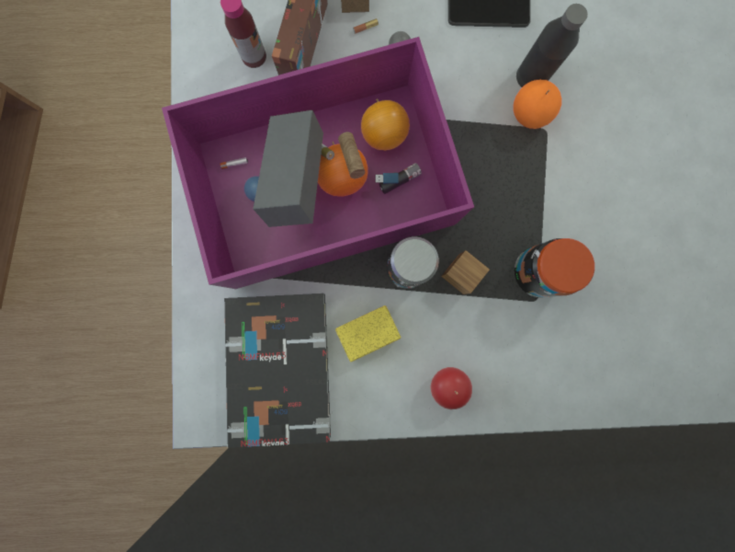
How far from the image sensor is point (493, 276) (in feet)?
2.269

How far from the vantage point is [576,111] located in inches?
28.26

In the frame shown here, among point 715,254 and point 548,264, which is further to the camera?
point 715,254

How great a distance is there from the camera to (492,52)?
2.379 feet

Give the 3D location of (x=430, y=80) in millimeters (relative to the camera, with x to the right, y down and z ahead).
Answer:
(90, -278, 593)

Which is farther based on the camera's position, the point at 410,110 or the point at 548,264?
the point at 410,110

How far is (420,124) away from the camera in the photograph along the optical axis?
27.82 inches

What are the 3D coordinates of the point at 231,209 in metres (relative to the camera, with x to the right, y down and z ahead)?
(-0.227, -0.111, 0.694)

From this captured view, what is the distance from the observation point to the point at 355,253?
683 millimetres

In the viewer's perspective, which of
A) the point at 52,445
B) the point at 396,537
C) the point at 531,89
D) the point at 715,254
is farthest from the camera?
the point at 52,445

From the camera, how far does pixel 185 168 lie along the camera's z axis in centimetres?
58.9

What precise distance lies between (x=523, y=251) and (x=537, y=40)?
32.4 cm

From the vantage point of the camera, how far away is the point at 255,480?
29.99 inches

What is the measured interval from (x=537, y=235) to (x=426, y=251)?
0.242 metres

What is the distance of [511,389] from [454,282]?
0.199 metres

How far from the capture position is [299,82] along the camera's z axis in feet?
2.007

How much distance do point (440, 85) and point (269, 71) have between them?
11.65 inches
